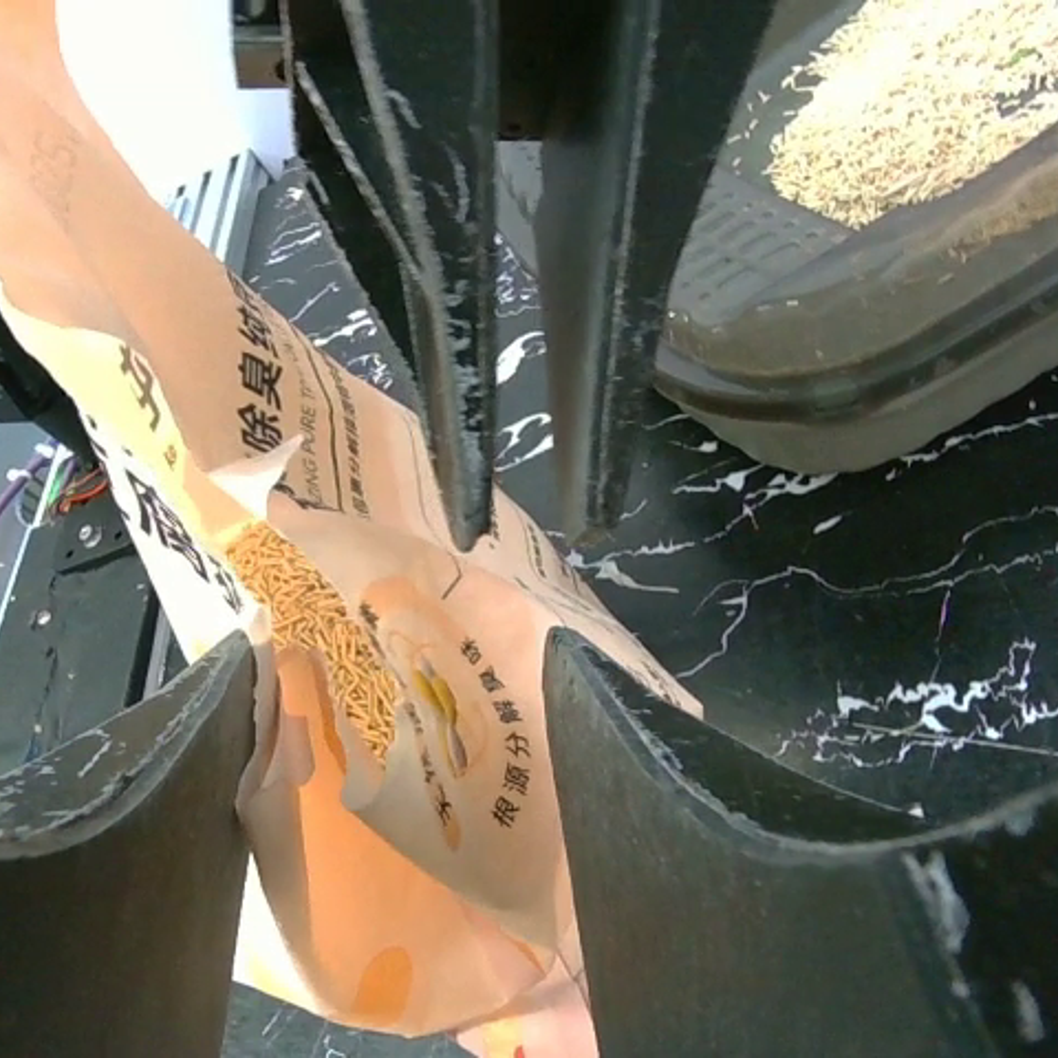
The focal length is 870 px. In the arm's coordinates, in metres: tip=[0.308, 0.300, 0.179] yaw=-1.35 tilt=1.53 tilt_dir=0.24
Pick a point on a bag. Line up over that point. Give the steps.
Bag: at (408, 909)
Spot straight below the gripper: (410, 650)
Error right in the picture ≈ -0.011 m
Error up in the picture ≈ -0.036 m
Picture right, in the arm's axes = (cos(yaw), sin(yaw)) = (cos(-1.35), sin(-1.35)) = (0.219, -0.976)
Picture up, in the arm's axes = (-sin(yaw), cos(yaw)) = (0.976, 0.219)
Move = error right · picture right + error up · picture up = -0.011 · (0.219, -0.976) + (-0.036) · (0.976, 0.219) = (-0.038, 0.003) m
Goal = tip + move = (0.308, 0.300) + (-0.038, 0.003) = (0.270, 0.303) m
Length of the move = √((-0.038)² + 0.003²) = 0.038 m
Lined up to begin with (within 0.02 m)? 0.038 ≥ 0.02, so no
